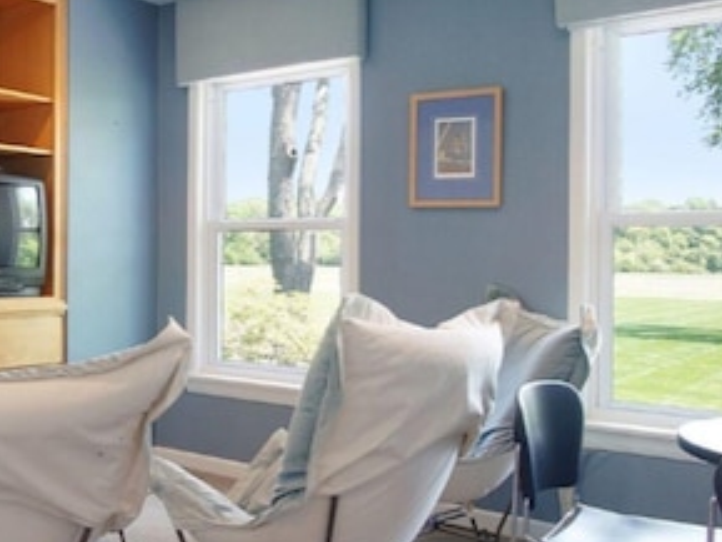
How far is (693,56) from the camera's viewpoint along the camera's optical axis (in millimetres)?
3708

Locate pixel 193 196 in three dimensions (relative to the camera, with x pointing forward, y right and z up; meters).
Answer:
(4.90, -0.90, 0.40)

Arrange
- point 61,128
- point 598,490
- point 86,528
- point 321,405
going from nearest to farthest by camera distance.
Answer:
1. point 86,528
2. point 321,405
3. point 598,490
4. point 61,128

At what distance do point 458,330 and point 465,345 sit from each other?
0.38ft

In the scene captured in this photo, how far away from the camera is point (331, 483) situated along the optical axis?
2069 millimetres

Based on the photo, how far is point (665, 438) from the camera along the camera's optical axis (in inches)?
139

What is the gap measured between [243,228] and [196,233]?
0.29 m

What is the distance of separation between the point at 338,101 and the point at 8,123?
1.69 m

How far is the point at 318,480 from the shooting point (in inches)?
81.5

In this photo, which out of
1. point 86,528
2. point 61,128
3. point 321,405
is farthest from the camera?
point 61,128

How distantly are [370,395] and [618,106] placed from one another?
220 centimetres

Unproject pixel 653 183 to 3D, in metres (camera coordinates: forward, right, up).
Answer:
(3.75, 1.09, 0.33)

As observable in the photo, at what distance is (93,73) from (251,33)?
839 mm

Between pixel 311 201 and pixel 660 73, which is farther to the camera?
pixel 311 201

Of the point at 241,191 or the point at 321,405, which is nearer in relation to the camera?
the point at 321,405

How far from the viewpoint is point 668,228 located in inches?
146

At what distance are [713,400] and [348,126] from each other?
1.94 meters

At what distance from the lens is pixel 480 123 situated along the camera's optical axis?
4.00 m

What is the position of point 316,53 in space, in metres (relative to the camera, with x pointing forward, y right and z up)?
(4.38, -0.22, 1.01)

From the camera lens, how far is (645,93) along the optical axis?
12.4 feet

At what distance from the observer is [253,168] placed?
4828 millimetres

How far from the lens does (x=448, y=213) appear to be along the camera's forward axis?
4.10 m
